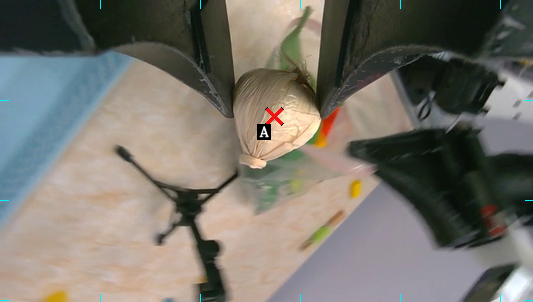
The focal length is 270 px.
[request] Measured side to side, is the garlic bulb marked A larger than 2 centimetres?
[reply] yes
